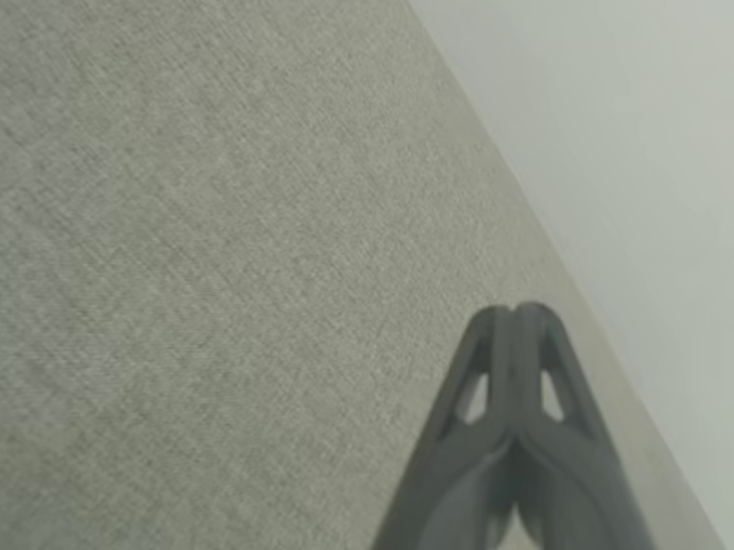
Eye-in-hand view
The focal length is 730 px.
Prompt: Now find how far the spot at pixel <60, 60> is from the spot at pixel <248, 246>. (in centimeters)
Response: 6 cm

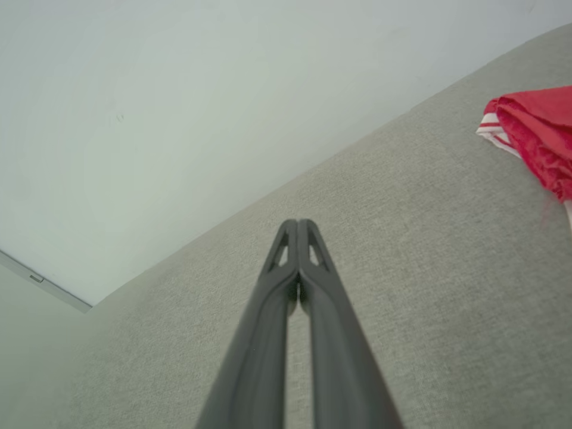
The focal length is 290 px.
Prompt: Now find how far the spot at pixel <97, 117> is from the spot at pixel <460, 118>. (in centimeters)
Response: 69 cm

